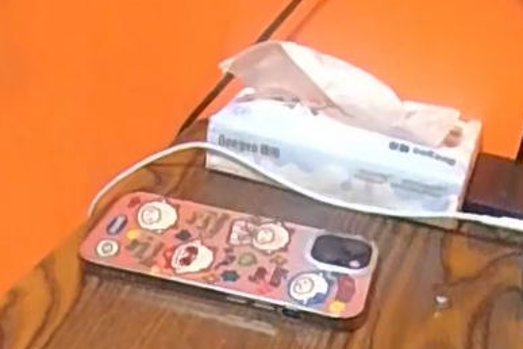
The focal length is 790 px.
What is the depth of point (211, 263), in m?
0.408
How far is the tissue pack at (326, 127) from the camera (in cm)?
47.2
